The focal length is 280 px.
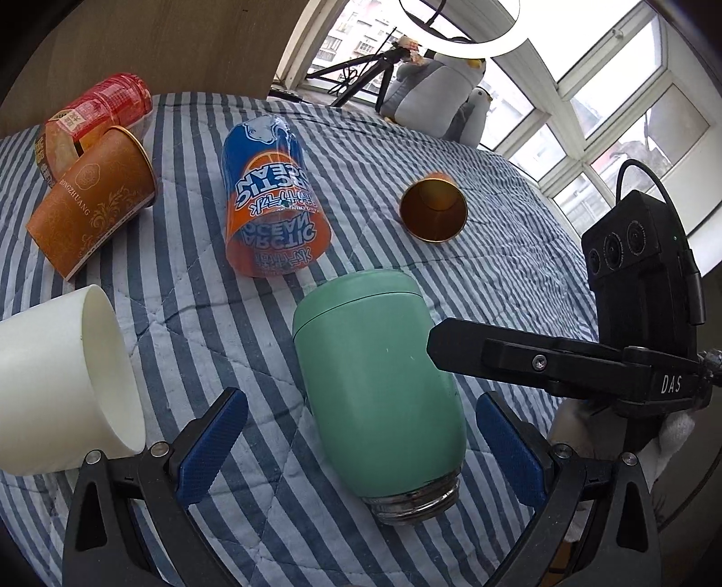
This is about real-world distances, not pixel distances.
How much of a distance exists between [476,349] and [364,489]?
0.304 feet

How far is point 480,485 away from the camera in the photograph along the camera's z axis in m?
0.199

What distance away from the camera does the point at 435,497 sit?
119mm

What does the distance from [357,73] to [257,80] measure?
0.764 feet

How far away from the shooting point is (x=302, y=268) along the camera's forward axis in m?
0.230

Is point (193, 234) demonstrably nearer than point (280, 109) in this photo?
Yes

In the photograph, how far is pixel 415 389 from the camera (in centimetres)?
13.1

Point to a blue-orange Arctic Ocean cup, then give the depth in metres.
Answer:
(271,199), 0.156 metres

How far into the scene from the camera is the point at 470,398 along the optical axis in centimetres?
22.7

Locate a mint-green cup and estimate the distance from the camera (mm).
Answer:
[379,384], 132 mm

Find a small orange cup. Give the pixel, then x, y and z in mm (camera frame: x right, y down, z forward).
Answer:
(433,208), at (101, -140, 365)

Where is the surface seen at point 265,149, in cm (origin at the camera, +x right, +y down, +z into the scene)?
(-7.3, -12.1, 17.8)

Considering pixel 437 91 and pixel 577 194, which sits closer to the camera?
pixel 437 91

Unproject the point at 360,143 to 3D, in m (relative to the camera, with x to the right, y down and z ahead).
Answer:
(-0.002, -0.277, 0.411)

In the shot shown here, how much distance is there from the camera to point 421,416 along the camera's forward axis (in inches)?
5.00

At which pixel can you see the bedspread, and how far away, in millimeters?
[497, 271], 406 millimeters

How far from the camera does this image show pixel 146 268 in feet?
0.527

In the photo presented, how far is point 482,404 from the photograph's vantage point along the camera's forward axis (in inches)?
4.05

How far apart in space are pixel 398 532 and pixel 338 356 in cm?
14.5

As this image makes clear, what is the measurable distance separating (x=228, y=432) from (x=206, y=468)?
21 millimetres

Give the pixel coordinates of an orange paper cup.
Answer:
[95,208]

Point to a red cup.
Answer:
[99, 113]

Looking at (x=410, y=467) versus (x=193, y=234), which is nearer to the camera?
(x=410, y=467)
